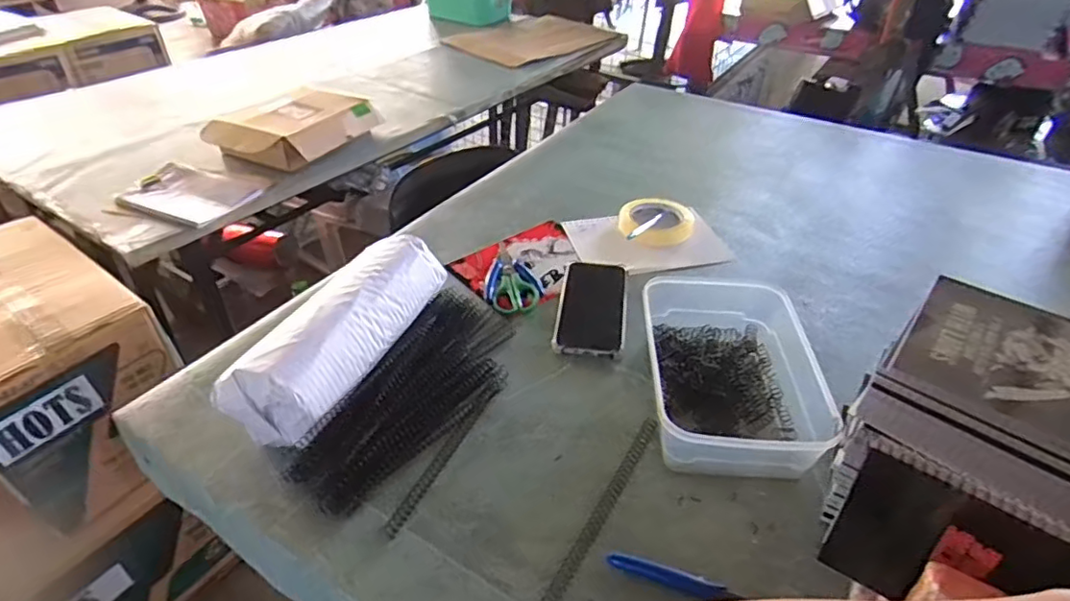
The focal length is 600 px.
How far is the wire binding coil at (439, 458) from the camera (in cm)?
56.3
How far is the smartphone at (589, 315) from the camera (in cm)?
72.5
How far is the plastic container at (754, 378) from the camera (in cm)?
60.6
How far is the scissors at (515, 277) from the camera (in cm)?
77.4
